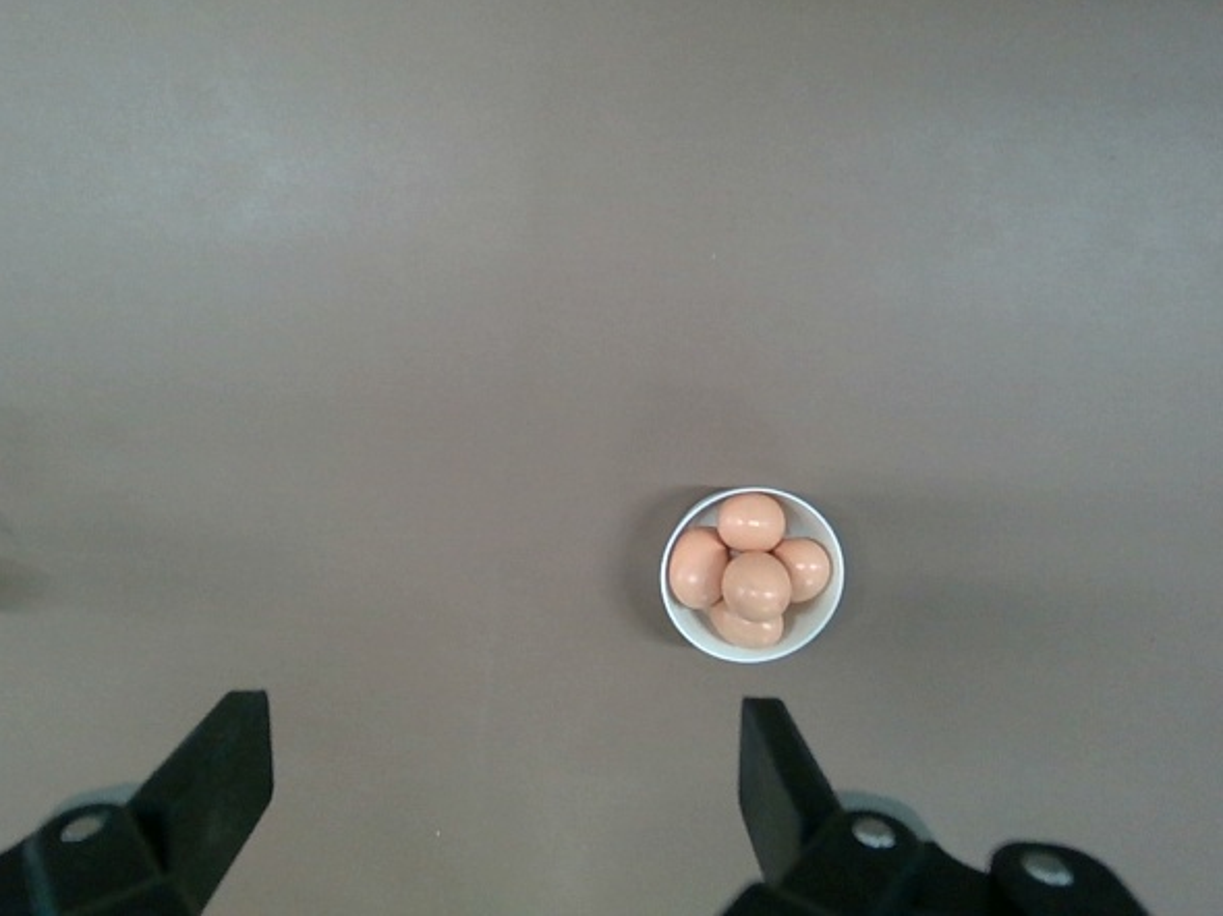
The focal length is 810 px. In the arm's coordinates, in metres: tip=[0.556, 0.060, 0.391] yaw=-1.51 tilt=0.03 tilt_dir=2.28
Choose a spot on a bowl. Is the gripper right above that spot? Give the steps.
Bowl: pixel (805, 620)
Spot straight below the gripper: (556, 433)
Offset right in the picture ≈ 0.163 m
Offset up in the picture ≈ -0.120 m
Picture right, in the arm's axes = (cos(yaw), sin(yaw)) = (cos(-1.51), sin(-1.51)) = (0.061, -0.998)
Picture up, in the arm's axes = (-sin(yaw), cos(yaw)) = (0.998, 0.061)
Move = offset right × picture right + offset up × picture up = 0.163 × (0.061, -0.998) + (-0.120) × (0.998, 0.061) = (-0.110, -0.170) m
Goal = tip + move = (0.556, 0.060) + (-0.110, -0.170) = (0.446, -0.110) m
Distance to move = √((-0.110)² + (-0.170)²) = 0.202 m
Lined up (within 0.02 m)? 0.202 ≥ 0.02, so no
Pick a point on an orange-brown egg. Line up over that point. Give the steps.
Orange-brown egg: pixel (805, 558)
Spot straight below the gripper: (556, 433)
Offset right in the picture ≈ 0.159 m
Offset up in the picture ≈ -0.075 m
Picture right, in the arm's axes = (cos(yaw), sin(yaw)) = (cos(-1.51), sin(-1.51)) = (0.061, -0.998)
Picture up, in the arm's axes = (-sin(yaw), cos(yaw)) = (0.998, 0.061)
Move = offset right × picture right + offset up × picture up = 0.159 × (0.061, -0.998) + (-0.075) × (0.998, 0.061) = (-0.065, -0.163) m
Goal = tip + move = (0.556, 0.060) + (-0.065, -0.163) = (0.491, -0.103) m
Distance to move = √((-0.065)² + (-0.163)²) = 0.175 m
Already lined up (within 0.02 m)? 0.175 ≥ 0.02, so no
